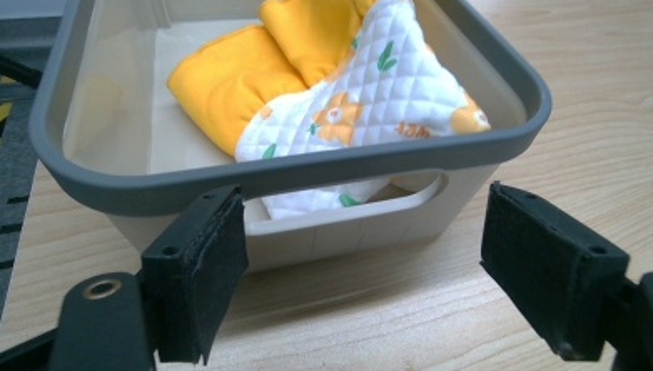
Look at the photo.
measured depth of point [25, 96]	108.2 cm.
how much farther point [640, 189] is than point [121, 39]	3.9 cm.
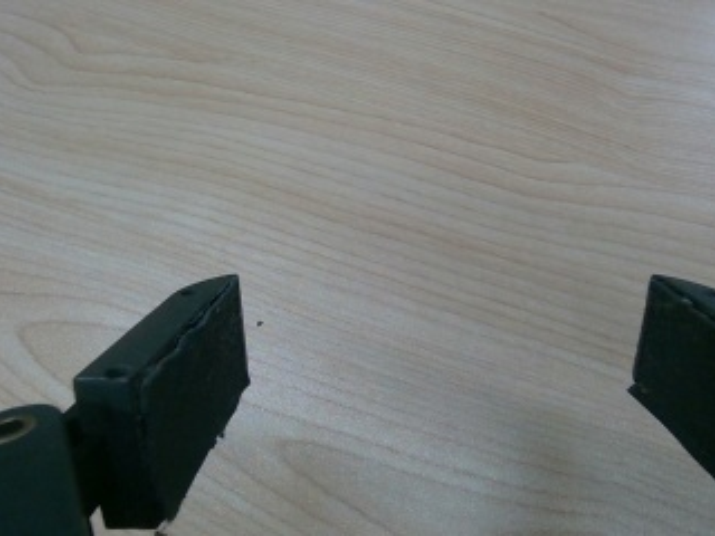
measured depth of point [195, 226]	17.1 cm.
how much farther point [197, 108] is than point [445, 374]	6.9 cm.
